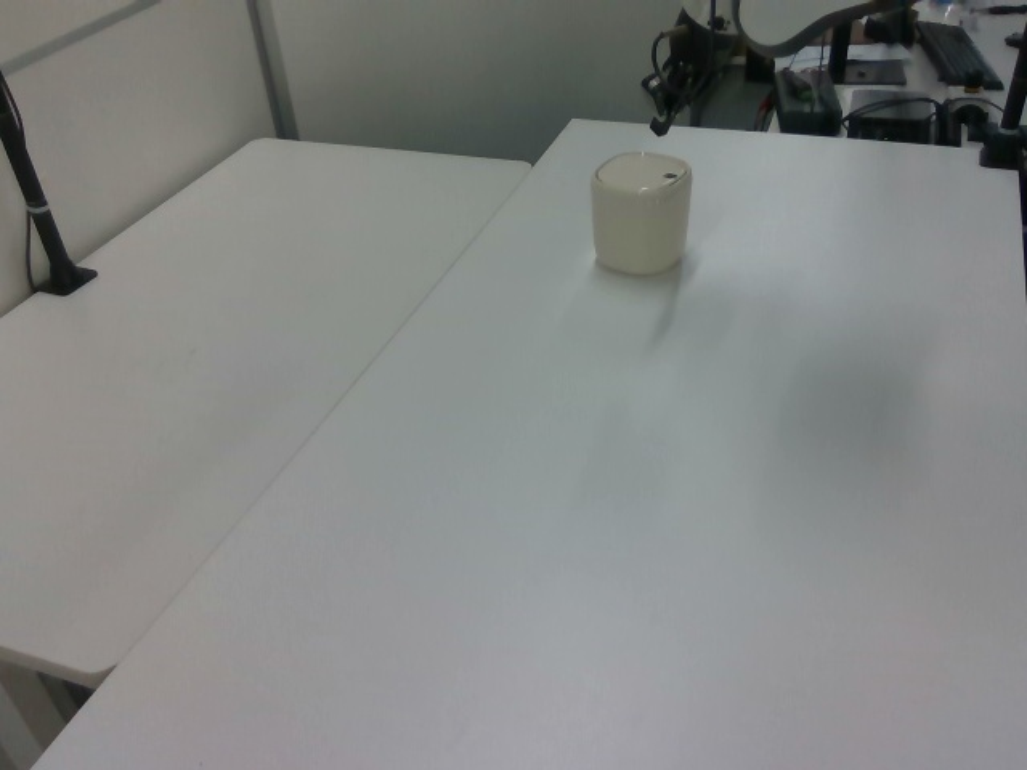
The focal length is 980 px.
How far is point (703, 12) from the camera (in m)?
1.114
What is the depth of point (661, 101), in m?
1.220
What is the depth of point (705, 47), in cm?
115.1
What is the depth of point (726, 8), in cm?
110.1
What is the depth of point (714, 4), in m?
1.101
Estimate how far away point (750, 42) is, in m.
1.016
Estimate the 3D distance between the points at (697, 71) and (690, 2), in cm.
10.7
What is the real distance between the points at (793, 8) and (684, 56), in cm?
21.9
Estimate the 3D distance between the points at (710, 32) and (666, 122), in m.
0.150
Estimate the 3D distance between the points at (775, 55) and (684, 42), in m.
0.170
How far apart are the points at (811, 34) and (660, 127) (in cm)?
32.2
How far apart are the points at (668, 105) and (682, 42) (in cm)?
9.9
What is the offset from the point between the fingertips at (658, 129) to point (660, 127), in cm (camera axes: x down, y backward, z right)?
0.2, 1.7, 0.0
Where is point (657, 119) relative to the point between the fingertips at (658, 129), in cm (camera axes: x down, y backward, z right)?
-0.7, 2.3, -0.5
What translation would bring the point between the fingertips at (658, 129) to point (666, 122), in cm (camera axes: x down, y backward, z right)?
-0.2, 2.5, 0.7
